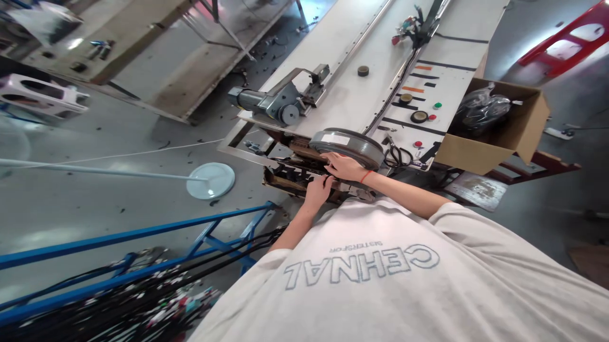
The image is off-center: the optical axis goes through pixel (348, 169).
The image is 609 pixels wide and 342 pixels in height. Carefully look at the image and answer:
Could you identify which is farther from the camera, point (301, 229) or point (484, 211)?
point (484, 211)

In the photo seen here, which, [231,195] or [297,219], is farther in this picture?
[231,195]

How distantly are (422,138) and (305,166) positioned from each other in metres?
0.73

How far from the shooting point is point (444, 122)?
0.55 metres

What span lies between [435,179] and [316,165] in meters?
1.04

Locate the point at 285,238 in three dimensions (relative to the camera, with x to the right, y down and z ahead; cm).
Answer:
(-15.0, 21.8, 36.0)

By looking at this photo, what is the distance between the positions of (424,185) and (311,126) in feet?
4.00

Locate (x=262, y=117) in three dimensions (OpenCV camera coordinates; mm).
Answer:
(-364, -287, 637)

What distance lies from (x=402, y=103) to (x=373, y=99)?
4.53 inches

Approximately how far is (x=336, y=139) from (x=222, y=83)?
7.555 ft

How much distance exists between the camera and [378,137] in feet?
1.82

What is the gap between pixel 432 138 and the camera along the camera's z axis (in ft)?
1.78

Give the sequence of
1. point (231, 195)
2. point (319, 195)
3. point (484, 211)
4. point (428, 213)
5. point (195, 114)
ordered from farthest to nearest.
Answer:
1. point (195, 114)
2. point (231, 195)
3. point (484, 211)
4. point (319, 195)
5. point (428, 213)

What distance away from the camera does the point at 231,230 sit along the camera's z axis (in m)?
1.41

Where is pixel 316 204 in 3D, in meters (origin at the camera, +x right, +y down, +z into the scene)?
(-0.085, 0.127, 0.405)

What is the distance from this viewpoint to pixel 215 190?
5.035 feet

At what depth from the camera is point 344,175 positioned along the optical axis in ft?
1.28

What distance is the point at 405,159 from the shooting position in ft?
1.72

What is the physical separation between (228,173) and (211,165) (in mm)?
320

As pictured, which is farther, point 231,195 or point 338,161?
point 231,195

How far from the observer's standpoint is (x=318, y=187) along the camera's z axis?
425mm

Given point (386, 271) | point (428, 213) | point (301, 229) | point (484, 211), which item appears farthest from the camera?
point (484, 211)

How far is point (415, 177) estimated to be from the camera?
1298 millimetres
